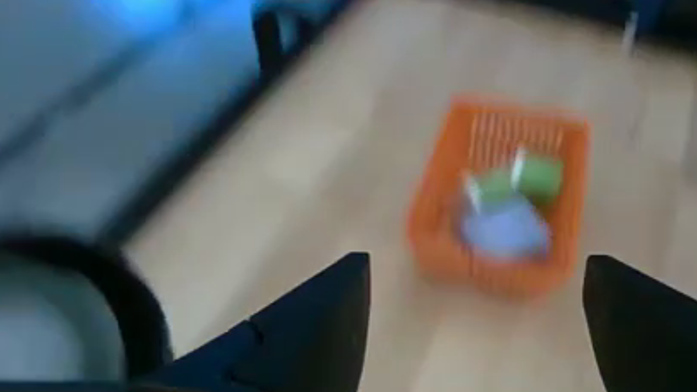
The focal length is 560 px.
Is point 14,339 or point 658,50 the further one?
point 658,50

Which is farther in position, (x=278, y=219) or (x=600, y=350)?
(x=278, y=219)

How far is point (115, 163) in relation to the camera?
5.722ft

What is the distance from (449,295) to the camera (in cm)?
39.7

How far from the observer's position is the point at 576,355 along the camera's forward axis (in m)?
0.36

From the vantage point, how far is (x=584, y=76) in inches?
21.67

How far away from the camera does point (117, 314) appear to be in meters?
0.28

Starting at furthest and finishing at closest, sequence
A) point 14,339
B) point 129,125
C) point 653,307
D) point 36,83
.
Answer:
point 36,83 → point 129,125 → point 14,339 → point 653,307

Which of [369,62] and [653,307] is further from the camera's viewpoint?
[369,62]

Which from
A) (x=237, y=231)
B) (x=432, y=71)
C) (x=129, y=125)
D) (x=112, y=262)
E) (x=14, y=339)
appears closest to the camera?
(x=14, y=339)

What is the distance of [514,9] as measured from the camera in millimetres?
639

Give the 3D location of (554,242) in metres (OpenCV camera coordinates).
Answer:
(0.146, 0.033, 0.378)

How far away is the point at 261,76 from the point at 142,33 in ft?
6.05

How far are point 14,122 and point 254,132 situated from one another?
1697mm

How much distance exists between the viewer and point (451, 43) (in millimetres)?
601

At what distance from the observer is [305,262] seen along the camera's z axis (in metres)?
0.43

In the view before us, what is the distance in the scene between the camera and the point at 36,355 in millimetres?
240

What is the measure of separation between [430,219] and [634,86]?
29.8cm

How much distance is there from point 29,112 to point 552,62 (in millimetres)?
1849

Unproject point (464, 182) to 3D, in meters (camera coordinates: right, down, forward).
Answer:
(0.093, -0.011, 0.431)

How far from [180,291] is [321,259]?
102 mm

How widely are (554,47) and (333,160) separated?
288 mm

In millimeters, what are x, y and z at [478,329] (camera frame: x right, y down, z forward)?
(90, 92, 377)
